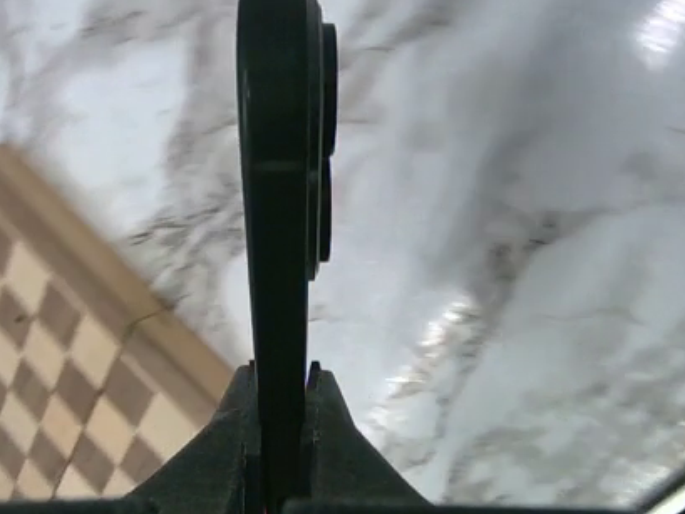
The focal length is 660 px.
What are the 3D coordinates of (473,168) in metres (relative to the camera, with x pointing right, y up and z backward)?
(0.046, 0.031, -0.237)

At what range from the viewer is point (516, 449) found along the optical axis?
251 mm

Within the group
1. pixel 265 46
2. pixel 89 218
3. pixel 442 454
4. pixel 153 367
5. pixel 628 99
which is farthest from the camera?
pixel 89 218

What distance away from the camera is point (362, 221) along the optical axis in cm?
26.4

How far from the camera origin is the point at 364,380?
279 millimetres

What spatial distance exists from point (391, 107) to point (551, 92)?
0.190 feet

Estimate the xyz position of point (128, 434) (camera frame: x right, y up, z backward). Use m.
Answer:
(-0.110, -0.091, -0.328)

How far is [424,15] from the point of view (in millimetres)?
235

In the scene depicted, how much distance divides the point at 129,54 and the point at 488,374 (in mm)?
215

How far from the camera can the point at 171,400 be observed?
1.003ft

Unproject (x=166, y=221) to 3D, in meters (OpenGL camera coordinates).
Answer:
(-0.085, 0.017, -0.318)

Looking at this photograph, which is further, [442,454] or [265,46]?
[442,454]

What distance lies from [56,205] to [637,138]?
276 mm

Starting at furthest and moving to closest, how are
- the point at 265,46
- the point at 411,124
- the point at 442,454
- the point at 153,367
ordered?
the point at 153,367 > the point at 442,454 > the point at 411,124 > the point at 265,46

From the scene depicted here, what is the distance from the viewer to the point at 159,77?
301mm

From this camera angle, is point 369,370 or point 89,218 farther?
point 89,218

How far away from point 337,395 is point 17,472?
0.353 meters

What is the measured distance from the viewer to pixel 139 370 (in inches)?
12.27

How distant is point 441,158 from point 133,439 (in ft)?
0.688

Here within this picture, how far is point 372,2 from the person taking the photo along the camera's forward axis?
0.243 m

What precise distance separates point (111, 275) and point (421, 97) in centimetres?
17.7

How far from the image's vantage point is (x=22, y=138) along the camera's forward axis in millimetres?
359

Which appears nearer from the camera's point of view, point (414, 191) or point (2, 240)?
point (414, 191)
